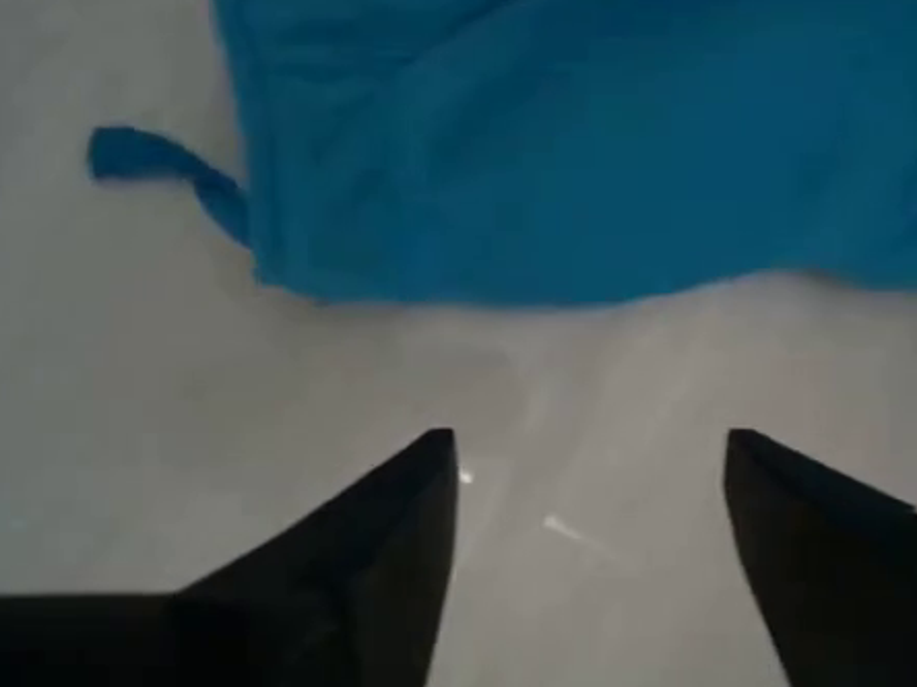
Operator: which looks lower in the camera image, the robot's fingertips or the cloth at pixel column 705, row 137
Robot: the robot's fingertips
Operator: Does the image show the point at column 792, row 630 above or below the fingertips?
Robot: below
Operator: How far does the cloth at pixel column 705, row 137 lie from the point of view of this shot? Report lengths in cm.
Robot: 21.1
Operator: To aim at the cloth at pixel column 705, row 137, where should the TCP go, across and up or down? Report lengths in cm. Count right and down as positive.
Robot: [4.0, -4.6]
